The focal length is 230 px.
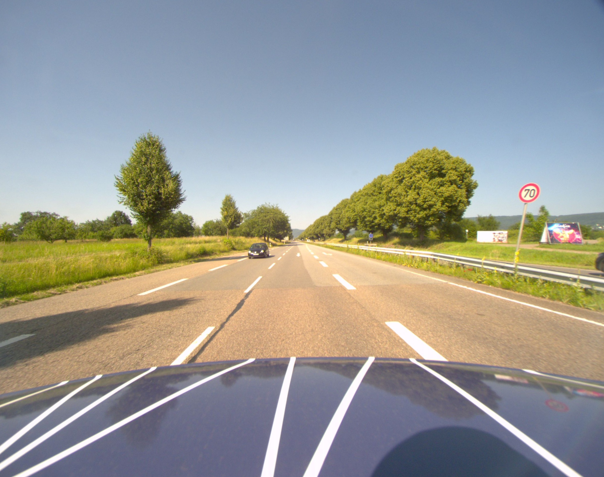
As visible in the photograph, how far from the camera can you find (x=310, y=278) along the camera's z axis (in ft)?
31.9

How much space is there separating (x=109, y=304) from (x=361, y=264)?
11.8 metres

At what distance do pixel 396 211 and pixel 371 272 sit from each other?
2949cm

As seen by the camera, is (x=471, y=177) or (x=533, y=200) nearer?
(x=533, y=200)

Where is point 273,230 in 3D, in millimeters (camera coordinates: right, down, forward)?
(-7468, -2109, 60012)

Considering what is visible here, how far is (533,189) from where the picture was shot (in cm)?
719

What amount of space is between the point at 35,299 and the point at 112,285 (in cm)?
258

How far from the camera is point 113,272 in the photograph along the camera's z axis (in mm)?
12598

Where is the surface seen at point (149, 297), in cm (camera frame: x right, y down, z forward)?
(-492, 191, 725)

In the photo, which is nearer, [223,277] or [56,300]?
[56,300]

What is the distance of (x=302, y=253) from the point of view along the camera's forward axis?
85.2 feet

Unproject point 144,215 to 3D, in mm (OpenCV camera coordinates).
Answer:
(-11375, -1670, 16295)

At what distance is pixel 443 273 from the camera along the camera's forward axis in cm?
952

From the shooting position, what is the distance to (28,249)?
15461mm

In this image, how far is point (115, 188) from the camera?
1528 centimetres

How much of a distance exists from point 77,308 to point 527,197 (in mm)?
13532

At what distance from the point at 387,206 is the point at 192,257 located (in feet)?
107

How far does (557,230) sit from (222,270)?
34445 mm

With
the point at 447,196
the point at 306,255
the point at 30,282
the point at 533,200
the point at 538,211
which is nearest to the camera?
the point at 533,200

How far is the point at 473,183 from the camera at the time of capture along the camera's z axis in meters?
36.6

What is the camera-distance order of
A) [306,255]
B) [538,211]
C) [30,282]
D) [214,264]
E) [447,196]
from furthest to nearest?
[538,211] → [447,196] → [306,255] → [214,264] → [30,282]

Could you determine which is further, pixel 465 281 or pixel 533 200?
pixel 465 281

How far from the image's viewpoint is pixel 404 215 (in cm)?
3597
